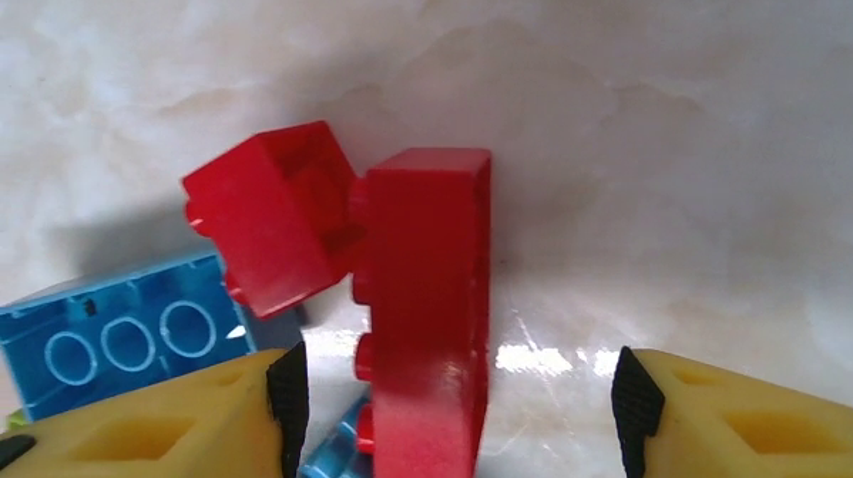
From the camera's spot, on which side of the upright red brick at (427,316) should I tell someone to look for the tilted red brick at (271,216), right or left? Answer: Left.
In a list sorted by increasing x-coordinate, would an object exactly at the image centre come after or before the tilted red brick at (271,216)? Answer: After.
